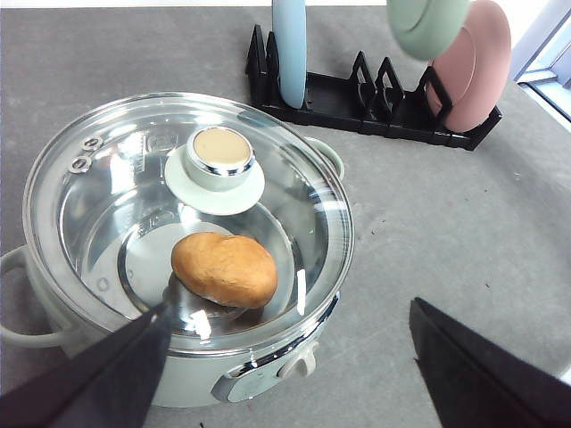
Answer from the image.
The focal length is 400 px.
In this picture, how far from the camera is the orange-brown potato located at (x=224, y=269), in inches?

12.9

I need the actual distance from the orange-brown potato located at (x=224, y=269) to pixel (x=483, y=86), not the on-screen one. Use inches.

19.2

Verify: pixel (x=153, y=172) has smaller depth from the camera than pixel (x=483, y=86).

Yes.

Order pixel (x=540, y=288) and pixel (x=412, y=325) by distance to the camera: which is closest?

pixel (x=412, y=325)

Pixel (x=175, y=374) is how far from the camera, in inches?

10.3

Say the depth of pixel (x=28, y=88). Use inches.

20.3

